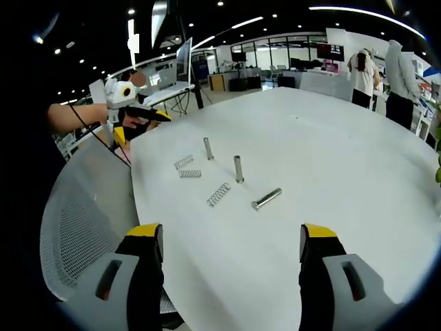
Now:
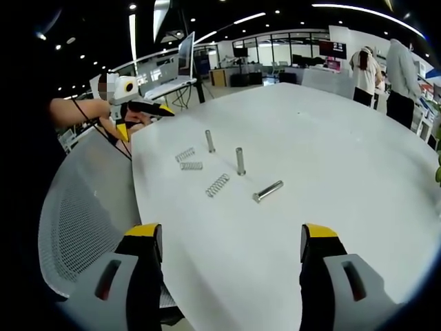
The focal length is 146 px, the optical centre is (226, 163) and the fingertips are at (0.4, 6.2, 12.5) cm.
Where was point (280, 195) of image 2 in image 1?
[279, 202]
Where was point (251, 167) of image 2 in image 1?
[250, 175]
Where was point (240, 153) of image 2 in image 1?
[238, 161]
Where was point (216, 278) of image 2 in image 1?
[217, 283]
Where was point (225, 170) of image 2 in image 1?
[225, 178]
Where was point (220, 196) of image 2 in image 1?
[220, 205]
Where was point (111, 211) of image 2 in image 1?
[111, 217]
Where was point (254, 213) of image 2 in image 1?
[253, 221]
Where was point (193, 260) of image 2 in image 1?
[195, 265]
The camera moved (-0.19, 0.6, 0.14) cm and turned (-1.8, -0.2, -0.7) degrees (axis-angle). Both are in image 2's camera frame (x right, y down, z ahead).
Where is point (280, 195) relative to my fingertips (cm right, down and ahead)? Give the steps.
Same point in image 1: (279, 202)
Lens distortion: small
Without the rotation = (279, 202) rotated by (1.8, 0.2, 0.7) degrees = (279, 198)
Parallax in y = 198 - 195 = 3 px, too small to triangulate
Depth ~ 23.3 cm
Right of the camera ~ 9.2 cm
Down from the camera ~ 5.4 cm
Offset = (right, down, depth) - fingertips = (9.2, 5.4, 23.3) - (0.4, 6.2, 12.5) = (8.8, -0.8, 10.8) cm
Would closing now pinch that exact spot? no
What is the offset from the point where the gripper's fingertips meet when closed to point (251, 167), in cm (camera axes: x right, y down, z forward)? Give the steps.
Same point in image 1: (250, 175)
Lens distortion: small
Without the rotation = (250, 175) rotated by (1.8, 0.2, 0.7) degrees = (250, 171)
Parallax in y = 171 - 167 = 4 px, too small to triangulate
Depth ~ 29.7 cm
Right of the camera ~ 5.2 cm
Down from the camera ~ 1.0 cm
Offset = (right, down, depth) - fingertips = (5.2, 1.0, 29.7) - (0.4, 6.2, 12.5) = (4.8, -5.2, 17.2) cm
Would closing now pinch that exact spot? no
